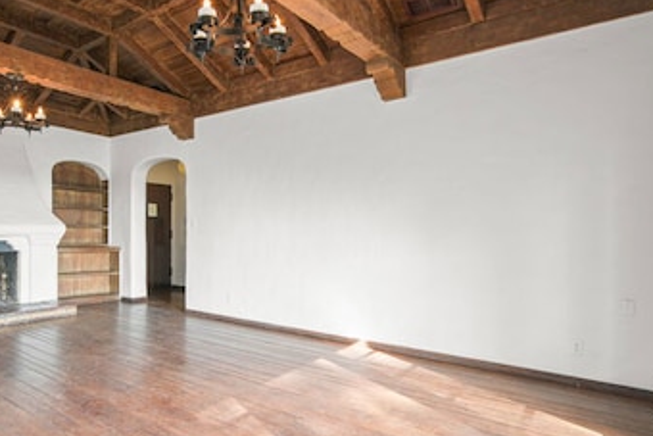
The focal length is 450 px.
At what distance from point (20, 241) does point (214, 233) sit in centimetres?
296

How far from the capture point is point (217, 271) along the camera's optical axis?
6603 millimetres

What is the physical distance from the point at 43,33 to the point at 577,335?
23.7 ft

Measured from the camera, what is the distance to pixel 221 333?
18.5ft

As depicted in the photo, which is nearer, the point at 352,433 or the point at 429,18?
the point at 352,433

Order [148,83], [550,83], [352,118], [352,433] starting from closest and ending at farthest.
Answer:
[352,433], [550,83], [352,118], [148,83]

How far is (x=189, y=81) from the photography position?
6.72m

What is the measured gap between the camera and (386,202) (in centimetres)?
519

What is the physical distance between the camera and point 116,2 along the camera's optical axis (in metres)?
5.29

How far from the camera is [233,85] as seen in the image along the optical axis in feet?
21.0

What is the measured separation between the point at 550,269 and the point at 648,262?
655 millimetres

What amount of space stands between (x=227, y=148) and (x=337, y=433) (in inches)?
179

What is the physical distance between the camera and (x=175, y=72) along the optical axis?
6.59 meters

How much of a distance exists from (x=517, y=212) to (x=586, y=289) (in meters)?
0.84

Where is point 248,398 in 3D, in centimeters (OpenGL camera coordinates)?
(-66, -144, -345)

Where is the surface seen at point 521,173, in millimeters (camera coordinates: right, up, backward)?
(1680, 383, -4518)

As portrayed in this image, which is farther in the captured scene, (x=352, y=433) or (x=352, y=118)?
(x=352, y=118)

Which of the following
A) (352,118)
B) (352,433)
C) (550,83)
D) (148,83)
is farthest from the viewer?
(148,83)

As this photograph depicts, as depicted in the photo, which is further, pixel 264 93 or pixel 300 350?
pixel 264 93

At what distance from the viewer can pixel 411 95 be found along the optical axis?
511 centimetres

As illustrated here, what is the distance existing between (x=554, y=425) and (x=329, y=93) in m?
4.05

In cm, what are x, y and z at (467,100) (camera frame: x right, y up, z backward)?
(129, 113, -481)

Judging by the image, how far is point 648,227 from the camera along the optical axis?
13.3 ft
